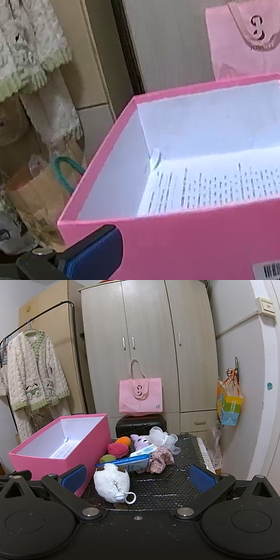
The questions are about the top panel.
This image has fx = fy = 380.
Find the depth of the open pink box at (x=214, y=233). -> about 9.7 inches
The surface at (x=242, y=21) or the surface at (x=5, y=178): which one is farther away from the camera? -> the surface at (x=5, y=178)
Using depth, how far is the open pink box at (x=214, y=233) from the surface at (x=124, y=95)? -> about 51.0 inches
